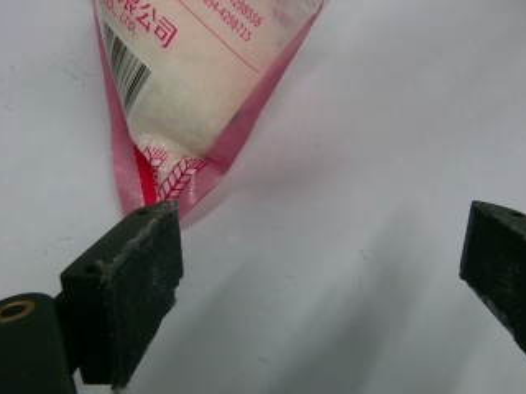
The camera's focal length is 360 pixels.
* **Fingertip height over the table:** 2.4 cm
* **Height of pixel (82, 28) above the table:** 0.0 cm
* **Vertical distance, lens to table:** 12.3 cm
